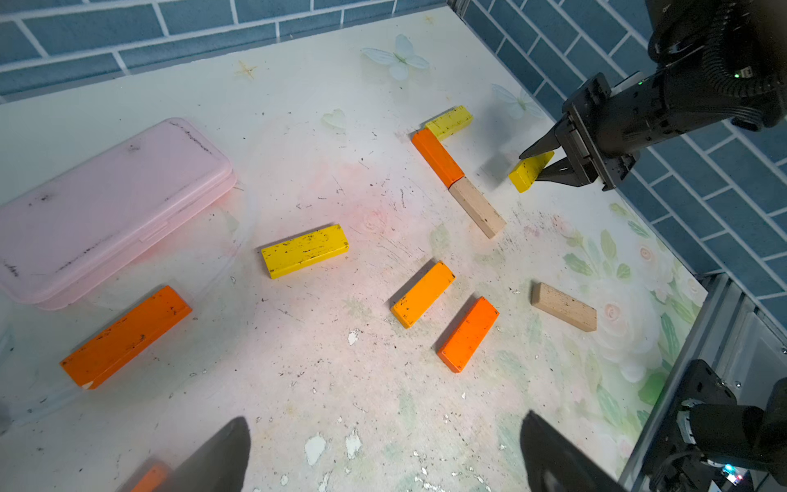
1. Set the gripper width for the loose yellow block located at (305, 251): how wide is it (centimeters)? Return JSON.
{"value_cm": 3}
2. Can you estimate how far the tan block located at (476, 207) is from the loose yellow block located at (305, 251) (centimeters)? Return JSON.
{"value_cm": 23}
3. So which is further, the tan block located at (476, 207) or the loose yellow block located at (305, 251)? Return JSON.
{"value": "tan block"}
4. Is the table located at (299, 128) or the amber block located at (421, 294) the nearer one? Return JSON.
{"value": "amber block"}
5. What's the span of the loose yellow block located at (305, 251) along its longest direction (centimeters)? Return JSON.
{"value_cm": 9}
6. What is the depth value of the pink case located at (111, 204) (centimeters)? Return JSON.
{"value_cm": 25}
